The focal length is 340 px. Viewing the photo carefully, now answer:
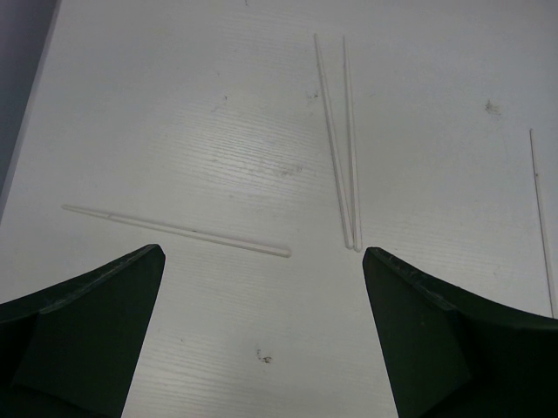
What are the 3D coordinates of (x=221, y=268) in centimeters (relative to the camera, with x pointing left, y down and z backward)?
(5.2, 5.3, -33.4)

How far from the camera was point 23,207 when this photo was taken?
13.10 inches

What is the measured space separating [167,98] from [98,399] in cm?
31.3

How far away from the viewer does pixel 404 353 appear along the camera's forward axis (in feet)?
0.342

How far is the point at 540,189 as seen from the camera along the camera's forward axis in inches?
14.03

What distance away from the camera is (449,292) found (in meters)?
0.091

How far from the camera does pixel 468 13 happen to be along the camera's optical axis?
0.375 meters

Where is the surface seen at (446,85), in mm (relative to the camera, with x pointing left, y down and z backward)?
(-185, -139, -365)

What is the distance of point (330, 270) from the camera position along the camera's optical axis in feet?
1.110

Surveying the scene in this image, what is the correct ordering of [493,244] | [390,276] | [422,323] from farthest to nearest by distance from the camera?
[493,244]
[390,276]
[422,323]

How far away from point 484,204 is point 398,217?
0.093m

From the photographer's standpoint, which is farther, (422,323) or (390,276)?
(390,276)

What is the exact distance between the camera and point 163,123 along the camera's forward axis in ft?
1.140

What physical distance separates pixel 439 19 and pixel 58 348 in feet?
1.476

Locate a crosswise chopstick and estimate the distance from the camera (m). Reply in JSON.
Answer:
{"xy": [174, 230], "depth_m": 0.336}

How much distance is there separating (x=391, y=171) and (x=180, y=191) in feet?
0.709

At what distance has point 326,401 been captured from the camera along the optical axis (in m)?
0.325

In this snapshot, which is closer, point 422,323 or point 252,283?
point 422,323
